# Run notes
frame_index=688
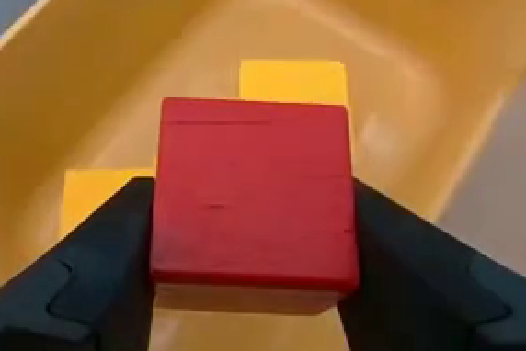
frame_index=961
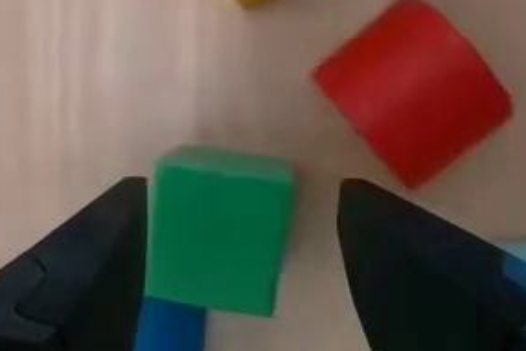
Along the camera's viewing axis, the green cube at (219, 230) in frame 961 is 12.4 centimetres out.
